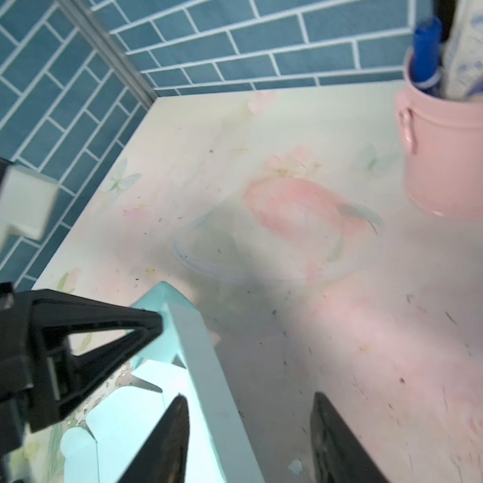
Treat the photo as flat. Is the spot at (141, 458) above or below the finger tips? below
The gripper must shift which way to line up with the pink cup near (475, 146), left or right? right
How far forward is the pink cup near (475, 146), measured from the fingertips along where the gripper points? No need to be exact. about 13cm
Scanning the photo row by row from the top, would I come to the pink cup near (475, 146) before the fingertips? yes
